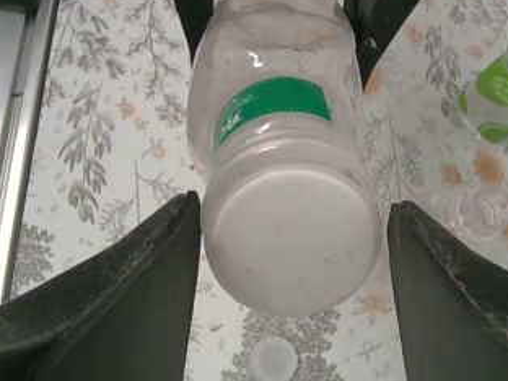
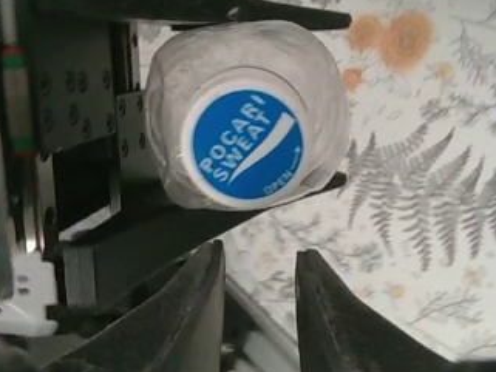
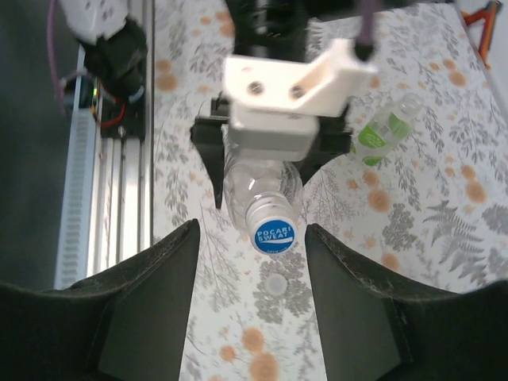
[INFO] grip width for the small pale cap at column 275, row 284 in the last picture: 0.031 metres
